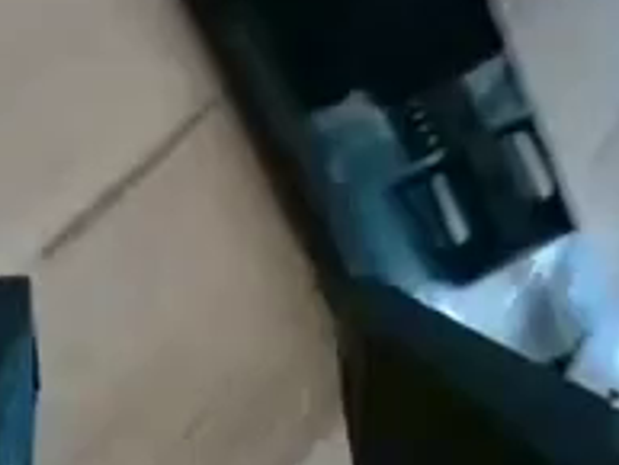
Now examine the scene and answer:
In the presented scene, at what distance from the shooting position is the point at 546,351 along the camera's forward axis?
9.81 inches

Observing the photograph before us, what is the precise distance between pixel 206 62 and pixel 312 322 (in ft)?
0.16

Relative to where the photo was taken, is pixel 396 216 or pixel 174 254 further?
pixel 396 216

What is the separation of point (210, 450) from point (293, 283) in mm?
33

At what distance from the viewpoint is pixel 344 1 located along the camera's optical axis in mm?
179

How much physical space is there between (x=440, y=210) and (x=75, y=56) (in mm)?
79

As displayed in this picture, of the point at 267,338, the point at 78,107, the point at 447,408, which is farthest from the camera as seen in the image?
the point at 267,338

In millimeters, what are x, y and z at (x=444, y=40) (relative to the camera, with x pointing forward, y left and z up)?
(195, -24, 35)

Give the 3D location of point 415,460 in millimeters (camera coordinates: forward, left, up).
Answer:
(89, -8, -18)

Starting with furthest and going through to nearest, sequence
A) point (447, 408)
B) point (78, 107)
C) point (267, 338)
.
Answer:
point (267, 338) > point (78, 107) > point (447, 408)

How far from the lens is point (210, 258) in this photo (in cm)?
16.8

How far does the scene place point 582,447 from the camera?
7.5 centimetres

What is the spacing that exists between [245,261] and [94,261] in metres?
0.03

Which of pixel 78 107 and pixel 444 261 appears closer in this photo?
pixel 78 107

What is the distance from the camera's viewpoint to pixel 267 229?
0.18 meters

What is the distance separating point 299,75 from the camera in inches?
6.82

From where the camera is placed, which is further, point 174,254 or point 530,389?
point 174,254

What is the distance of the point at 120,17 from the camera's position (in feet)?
0.51

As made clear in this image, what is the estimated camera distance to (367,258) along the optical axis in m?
0.19

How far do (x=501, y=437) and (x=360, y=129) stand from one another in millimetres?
111

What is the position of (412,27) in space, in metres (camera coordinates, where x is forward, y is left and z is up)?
(0.189, -0.018, 0.037)

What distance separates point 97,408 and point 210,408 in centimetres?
2.3

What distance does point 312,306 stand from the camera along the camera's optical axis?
188 mm
